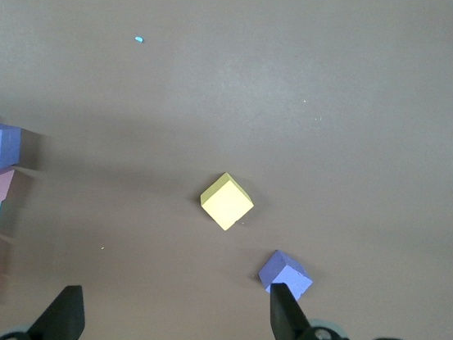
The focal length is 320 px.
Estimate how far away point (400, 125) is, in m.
0.540
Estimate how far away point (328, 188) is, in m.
0.561
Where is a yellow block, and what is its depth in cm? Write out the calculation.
Pixel: (224, 200)
Opposite edges: (210, 215), (241, 188)
Size in pixels = sqrt((241 - 210)**2 + (215 - 188)**2) = 41 px
Actual size ~ 6.5 cm
Depth = focal length * actual size / size in pixels = 320 * 6.5 / 41 = 50.7 cm
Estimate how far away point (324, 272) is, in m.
0.596
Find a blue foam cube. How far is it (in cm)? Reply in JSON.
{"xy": [281, 269], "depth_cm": 53.5}
